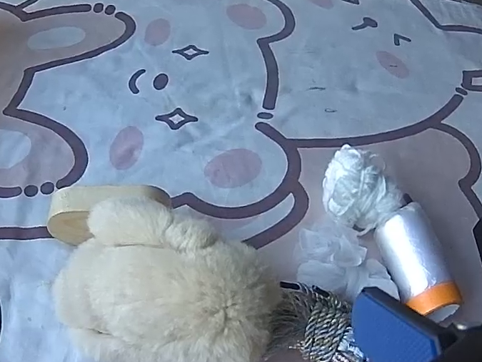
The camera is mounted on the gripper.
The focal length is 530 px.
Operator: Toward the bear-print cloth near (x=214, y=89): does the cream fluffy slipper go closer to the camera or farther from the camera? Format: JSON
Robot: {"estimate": "farther"}
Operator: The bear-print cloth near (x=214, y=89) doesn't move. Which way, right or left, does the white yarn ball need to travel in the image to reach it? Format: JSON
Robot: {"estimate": "left"}
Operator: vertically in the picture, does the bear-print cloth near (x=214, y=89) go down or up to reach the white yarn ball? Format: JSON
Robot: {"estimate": "down"}
